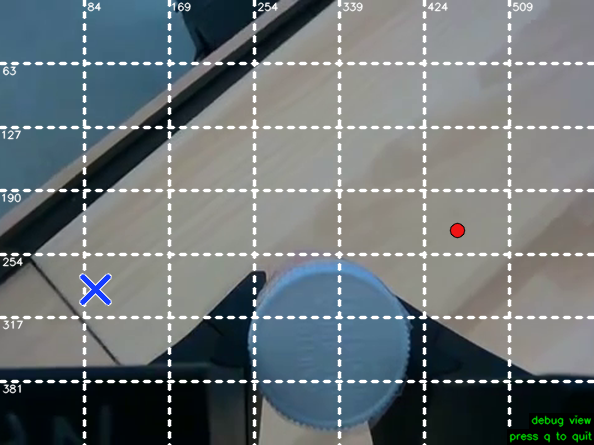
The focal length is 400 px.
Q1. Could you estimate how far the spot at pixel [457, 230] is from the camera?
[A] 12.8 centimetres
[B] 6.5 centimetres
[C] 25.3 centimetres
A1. C

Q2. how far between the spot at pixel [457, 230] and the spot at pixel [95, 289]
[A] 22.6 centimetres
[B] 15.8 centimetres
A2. A

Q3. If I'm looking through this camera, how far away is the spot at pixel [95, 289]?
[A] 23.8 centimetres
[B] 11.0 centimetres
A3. A

